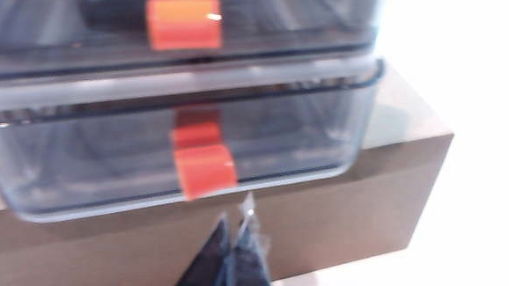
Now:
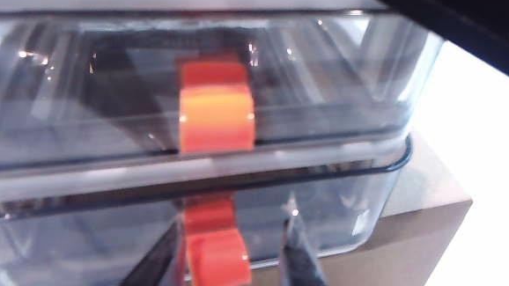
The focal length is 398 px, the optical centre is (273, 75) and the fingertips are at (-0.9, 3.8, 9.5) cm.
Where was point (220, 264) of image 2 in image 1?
[204, 165]
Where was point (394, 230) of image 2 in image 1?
[380, 161]
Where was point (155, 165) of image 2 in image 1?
[140, 77]
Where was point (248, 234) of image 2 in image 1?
[236, 155]
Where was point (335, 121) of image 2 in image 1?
[304, 37]
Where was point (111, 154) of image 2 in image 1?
[98, 65]
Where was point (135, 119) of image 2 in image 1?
[121, 35]
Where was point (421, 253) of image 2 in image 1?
[410, 187]
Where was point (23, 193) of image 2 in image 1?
[20, 101]
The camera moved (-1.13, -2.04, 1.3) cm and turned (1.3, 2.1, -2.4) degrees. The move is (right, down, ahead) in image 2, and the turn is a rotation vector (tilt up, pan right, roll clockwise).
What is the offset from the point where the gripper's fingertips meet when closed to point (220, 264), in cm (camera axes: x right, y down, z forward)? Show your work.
Match in image 1: (204, 165)
Lens distortion: small
Corrected for the turn = (204, 165) rotated by (-1.3, -2.1, 2.4) degrees = (185, 172)
Parallax in y = 172 - 264 = -92 px
Pixels from centre = 172 - 75 = 97 px
Depth = (focal length * move down - pixels from centre * move ahead) / parallax = (398 * (-2.04) - 97 * 1.3) / (-92) = (-811.92 - 126.1) / (-92) = -938.02 / (-92) = 10.2 cm
Right of the camera = (x - centre x) * depth / focal length = (220 - 273) * 10.2 / 398 = -1.4 cm
Down from the camera = (y - centre y) * depth / focal length = (264 - 75) * 10.2 / 398 = 4.8 cm
Offset = (right, down, depth) - fingertips = (-1.4, 4.8, 10.2) - (-0.9, 3.8, 9.5) = (-0.5, 1.0, 0.7) cm
Between the fingers? maybe
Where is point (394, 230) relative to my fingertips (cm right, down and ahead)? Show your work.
Match in image 1: (380, 161)
Lens distortion: small
Corrected for the turn = (380, 161) rotated by (-1.3, -2.1, 2.4) degrees = (361, 174)
Parallax in y = 174 - 230 = -56 px
Pixels from centre = 174 - 75 = 99 px
Depth = (focal length * move down - pixels from centre * move ahead) / parallax = (398 * (-2.04) - 99 * 1.3) / (-56) = (-811.92 - 128.7) / (-56) = -940.62 / (-56) = 16.8 cm
Right of the camera = (x - centre x) * depth / focal length = (394 - 273) * 16.8 / 398 = 5.1 cm
Down from the camera = (y - centre y) * depth / focal length = (230 - 75) * 16.8 / 398 = 6.5 cm
Offset = (right, down, depth) - fingertips = (5.1, 6.5, 16.8) - (-0.9, 3.8, 9.5) = (6.0, 2.7, 7.3) cm
Between the fingers? no
